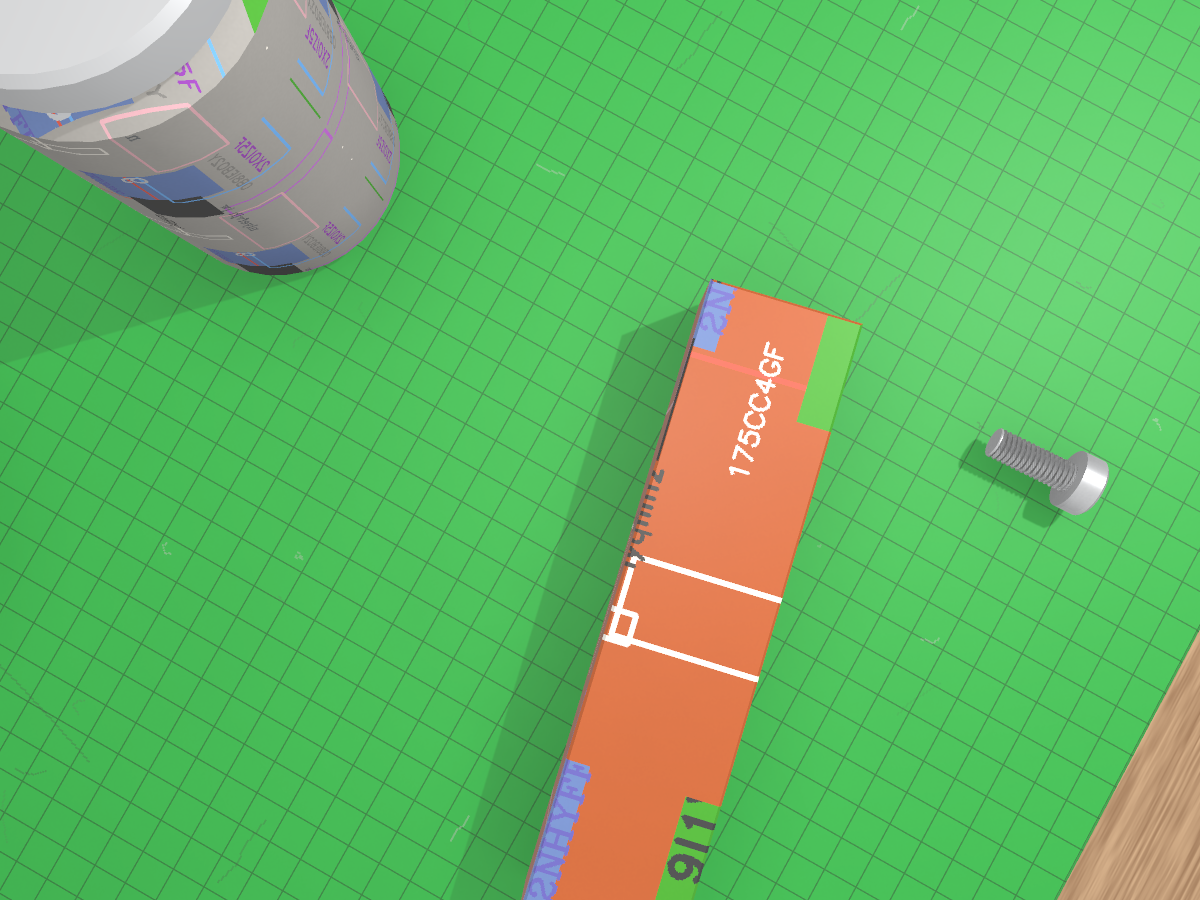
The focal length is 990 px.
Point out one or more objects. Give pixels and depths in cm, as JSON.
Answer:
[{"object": "bolt", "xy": [1053, 470], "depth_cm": 30.4}]

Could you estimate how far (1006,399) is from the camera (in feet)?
1.045

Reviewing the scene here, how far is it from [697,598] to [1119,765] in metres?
0.152

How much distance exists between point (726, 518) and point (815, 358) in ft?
0.171

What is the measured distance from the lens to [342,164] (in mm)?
270

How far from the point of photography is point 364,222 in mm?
308

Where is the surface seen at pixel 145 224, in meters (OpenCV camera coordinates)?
(-0.149, -0.074, 0.324)

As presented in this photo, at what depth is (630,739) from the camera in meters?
0.277

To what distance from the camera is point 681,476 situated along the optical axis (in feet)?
0.919

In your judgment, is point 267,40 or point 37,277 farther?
point 37,277

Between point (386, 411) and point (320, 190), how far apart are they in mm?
78

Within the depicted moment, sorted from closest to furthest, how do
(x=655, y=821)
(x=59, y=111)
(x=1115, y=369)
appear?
1. (x=59, y=111)
2. (x=655, y=821)
3. (x=1115, y=369)

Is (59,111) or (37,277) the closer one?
(59,111)

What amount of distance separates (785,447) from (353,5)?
0.669ft

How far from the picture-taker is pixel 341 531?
319 millimetres

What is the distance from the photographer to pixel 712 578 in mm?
279

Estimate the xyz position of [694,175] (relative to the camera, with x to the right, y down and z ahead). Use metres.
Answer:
(0.031, -0.090, 0.323)

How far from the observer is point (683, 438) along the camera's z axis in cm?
28.1
